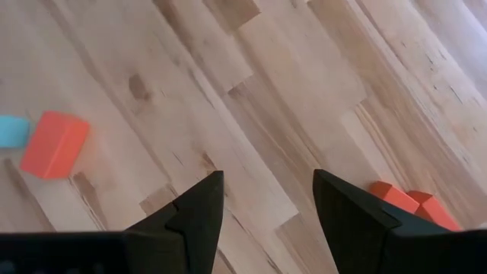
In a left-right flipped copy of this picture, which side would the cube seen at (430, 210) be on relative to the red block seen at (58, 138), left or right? Left
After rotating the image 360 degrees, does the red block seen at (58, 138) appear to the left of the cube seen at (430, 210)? Yes
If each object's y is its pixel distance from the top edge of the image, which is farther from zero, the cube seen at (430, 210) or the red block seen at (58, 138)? The cube
